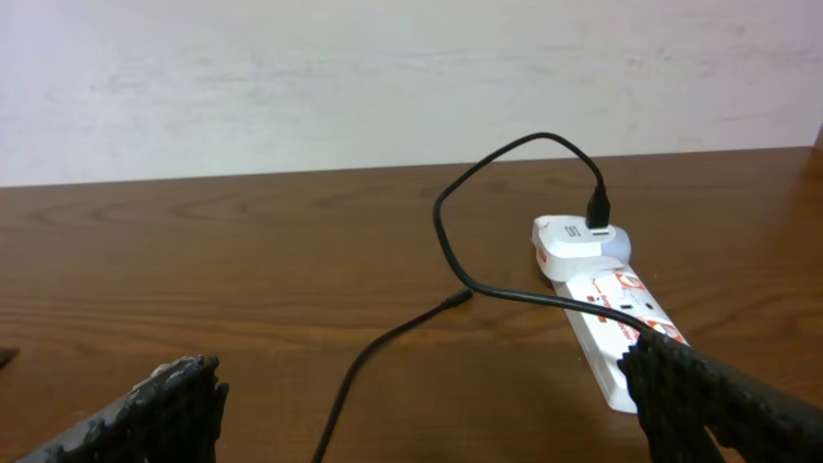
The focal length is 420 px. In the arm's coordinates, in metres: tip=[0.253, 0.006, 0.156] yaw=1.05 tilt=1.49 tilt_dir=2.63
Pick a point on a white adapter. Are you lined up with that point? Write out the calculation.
White adapter: pixel (584, 255)
Going straight down, the gripper lands: below the image
Gap right in the image ≈ 0.133 m
Gap up in the image ≈ 0.211 m
Image right, in the arm's axes = (cos(yaw), sin(yaw)) = (cos(1.05), sin(1.05)) = (0.498, 0.867)
Image up, in the arm's axes = (-sin(yaw), cos(yaw)) = (-0.867, 0.498)
Move = gap right * image right + gap up * image up = 0.133 * (0.498, 0.867) + 0.211 * (-0.867, 0.498) = (-0.117, 0.220) m
New position = tip + move = (0.253, 0.006) + (-0.117, 0.220) = (0.136, 0.226) m
Distance to move = sqrt((-0.117)^2 + 0.220^2) = 0.249 m
Lined up (within 0.02 m)? 0.249 >= 0.02, so no
